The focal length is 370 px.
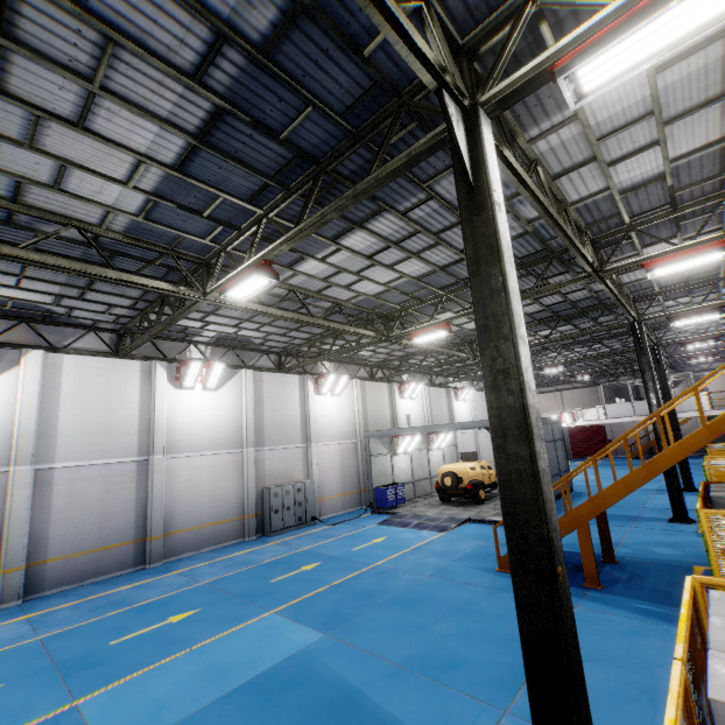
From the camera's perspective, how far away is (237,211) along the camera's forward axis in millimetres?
8215

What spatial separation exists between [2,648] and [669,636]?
1432cm

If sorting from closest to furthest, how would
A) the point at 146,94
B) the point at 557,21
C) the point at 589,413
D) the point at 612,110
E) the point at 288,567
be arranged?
the point at 557,21 → the point at 146,94 → the point at 612,110 → the point at 288,567 → the point at 589,413

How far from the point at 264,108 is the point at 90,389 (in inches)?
506

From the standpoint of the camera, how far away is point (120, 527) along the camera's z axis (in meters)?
13.8

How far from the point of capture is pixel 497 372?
408 cm

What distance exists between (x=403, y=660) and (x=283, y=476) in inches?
522

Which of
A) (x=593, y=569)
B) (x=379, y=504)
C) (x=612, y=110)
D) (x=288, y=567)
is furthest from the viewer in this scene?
(x=379, y=504)

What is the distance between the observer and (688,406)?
92.6ft

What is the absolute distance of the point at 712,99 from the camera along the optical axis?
20.4ft

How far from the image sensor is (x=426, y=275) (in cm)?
1207

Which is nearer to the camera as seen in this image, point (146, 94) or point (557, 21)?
point (557, 21)

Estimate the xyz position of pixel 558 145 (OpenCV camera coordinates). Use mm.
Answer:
(3679, -4068, 7008)

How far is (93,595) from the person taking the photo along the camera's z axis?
11.7 meters

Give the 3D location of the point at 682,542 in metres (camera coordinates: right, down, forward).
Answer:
(10.38, 5.85, 11.98)

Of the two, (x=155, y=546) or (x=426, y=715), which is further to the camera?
(x=155, y=546)

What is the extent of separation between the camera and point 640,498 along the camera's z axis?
62.6ft

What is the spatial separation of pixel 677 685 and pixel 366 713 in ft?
16.0

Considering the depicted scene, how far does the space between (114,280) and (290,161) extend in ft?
16.0

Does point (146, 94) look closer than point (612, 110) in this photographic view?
Yes

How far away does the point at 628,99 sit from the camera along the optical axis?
20.1ft

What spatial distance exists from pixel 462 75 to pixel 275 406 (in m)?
17.0

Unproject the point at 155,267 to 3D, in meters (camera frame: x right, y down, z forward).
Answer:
(-5.70, -2.61, 10.34)
